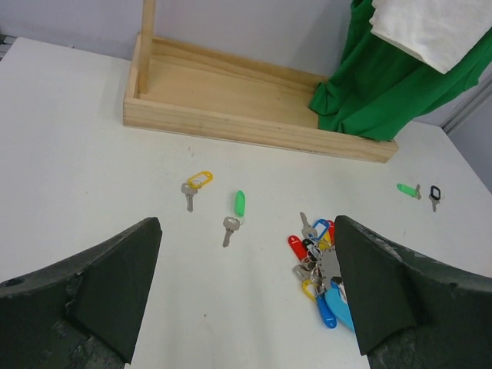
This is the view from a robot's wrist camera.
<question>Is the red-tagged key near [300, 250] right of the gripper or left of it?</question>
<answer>Right</answer>
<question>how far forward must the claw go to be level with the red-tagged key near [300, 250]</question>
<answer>5.4 inches</answer>
